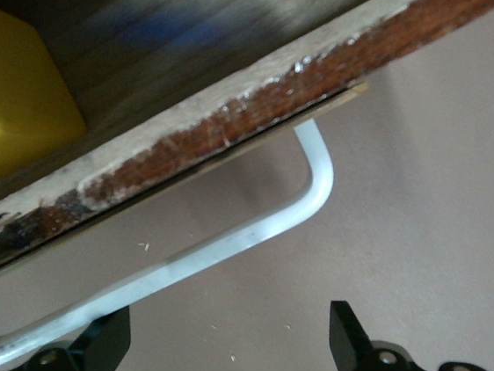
How much space is there between your fingertips and the yellow block near (23, 112)? Tell me briefly.
=> Around 0.131 meters to the yellow block near (23, 112).
